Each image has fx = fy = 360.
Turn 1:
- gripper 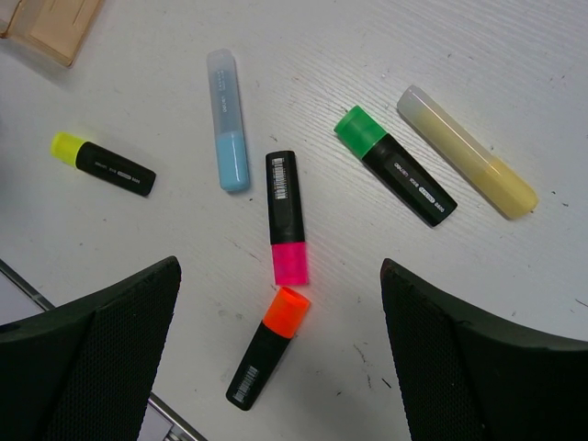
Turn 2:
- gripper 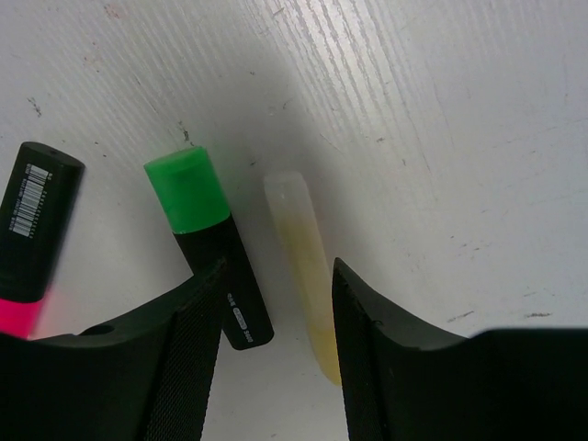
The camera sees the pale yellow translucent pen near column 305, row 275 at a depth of 17.5 cm.
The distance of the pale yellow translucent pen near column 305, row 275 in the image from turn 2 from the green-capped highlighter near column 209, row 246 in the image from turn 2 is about 4.8 cm.
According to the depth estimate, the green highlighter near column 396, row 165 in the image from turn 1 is 26.1 cm from the camera.
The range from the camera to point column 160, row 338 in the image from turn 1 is 12.9 cm.
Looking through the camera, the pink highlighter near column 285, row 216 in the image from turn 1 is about 28.0 cm away.
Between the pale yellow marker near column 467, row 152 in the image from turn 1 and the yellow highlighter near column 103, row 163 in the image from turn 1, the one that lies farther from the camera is the yellow highlighter.
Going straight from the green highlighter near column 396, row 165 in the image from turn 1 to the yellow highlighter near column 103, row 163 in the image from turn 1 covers 25.1 cm.
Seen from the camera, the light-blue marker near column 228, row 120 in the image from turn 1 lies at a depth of 29.3 cm.
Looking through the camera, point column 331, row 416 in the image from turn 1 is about 28.3 cm away.
